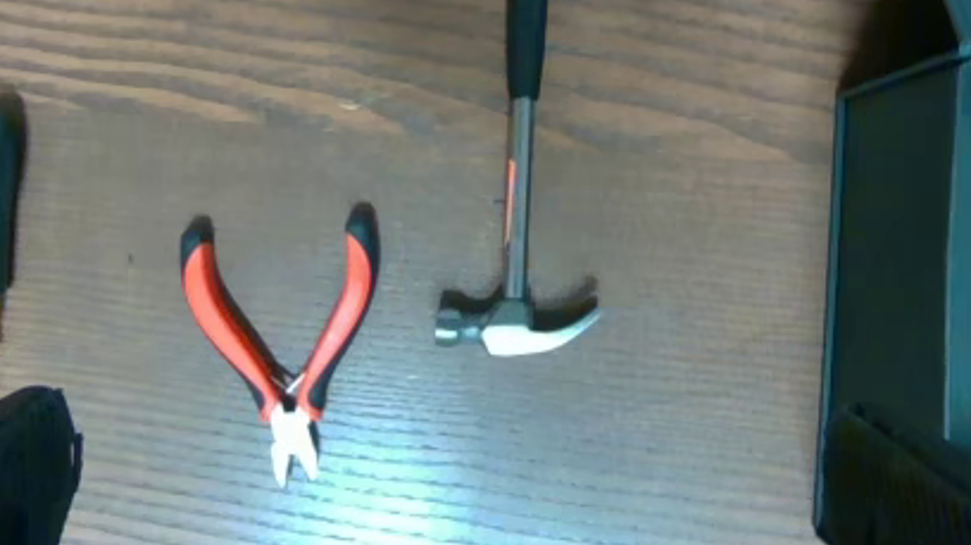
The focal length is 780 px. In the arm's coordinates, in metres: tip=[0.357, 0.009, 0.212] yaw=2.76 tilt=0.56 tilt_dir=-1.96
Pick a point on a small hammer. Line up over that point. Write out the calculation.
Small hammer: pixel (498, 320)
Where the gripper would land: (445, 306)
Error right in the picture ≈ 0.021 m
Error up in the picture ≈ -0.004 m
Picture right, in the arm's axes = (cos(yaw), sin(yaw)) = (cos(2.76), sin(2.76)) = (-0.928, 0.372)
Picture up, in the arm's axes = (-sin(yaw), cos(yaw)) = (-0.372, -0.928)
Move = error right · picture right + error up · picture up = 0.021 · (-0.928, 0.372) + (-0.004) · (-0.372, -0.928) = (-0.018, 0.012) m
New position = tip + move = (0.357, 0.009) + (-0.018, 0.012) = (0.339, 0.021) m
Length of the move = √((-0.018)² + 0.012²) = 0.022 m
Lined up already (within 0.02 m)? 0.022 ≥ 0.02, so no
